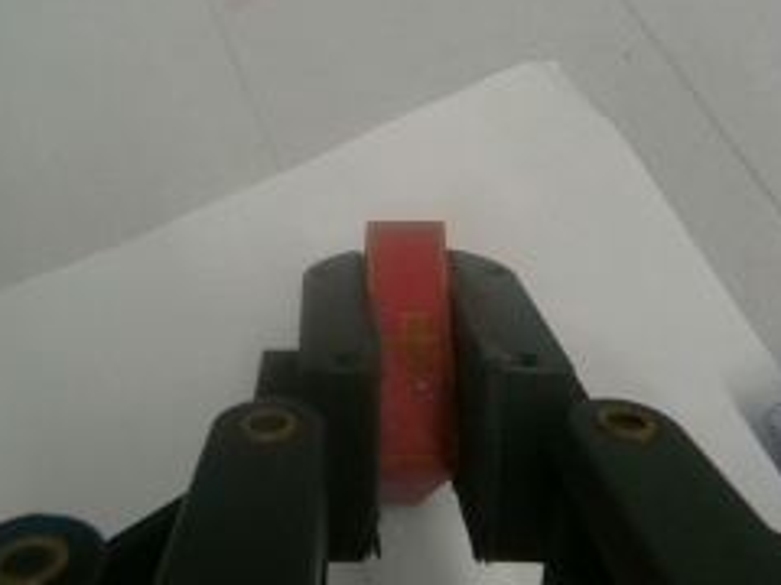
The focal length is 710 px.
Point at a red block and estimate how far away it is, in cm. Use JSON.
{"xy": [405, 245], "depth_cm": 10.2}
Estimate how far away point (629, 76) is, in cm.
15.9
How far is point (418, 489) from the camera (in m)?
0.092
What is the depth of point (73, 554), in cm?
5.8
